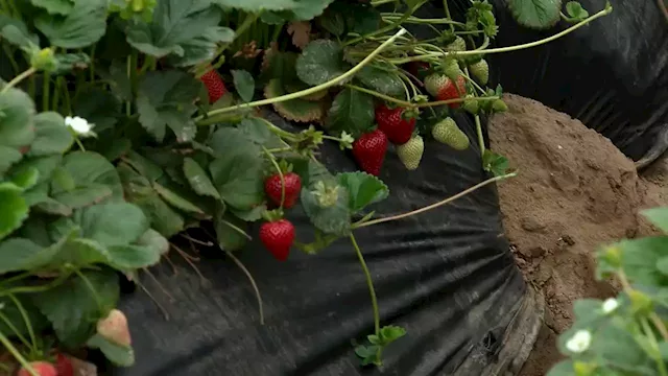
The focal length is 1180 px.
How far back from the lens is the ripe red strawberry at pixel (371, 151)? Use a full sentence.
The range from the camera to the ripe red strawberry at pixel (371, 151) is 115 cm.
How far is the strawberry stem at pixel (510, 47) from where the picture was taken? Use a full sentence.
The distance from the camera to the strawberry stem at pixel (510, 47) is 120 cm.
Tell me which of the serrated green leaf at pixel (78, 304) and pixel (547, 79) sits nearer to the lens. Use a full sentence.
Of pixel (547, 79) and the serrated green leaf at pixel (78, 304), the one nearer the lens is the serrated green leaf at pixel (78, 304).
Where along the depth axis is pixel (399, 121), counting from the camera? Use a full sentence.
Pixel (399, 121) lies at roughly 117 cm from the camera.
Does pixel (165, 164) fall at a range of less than 240 cm from the camera?
yes
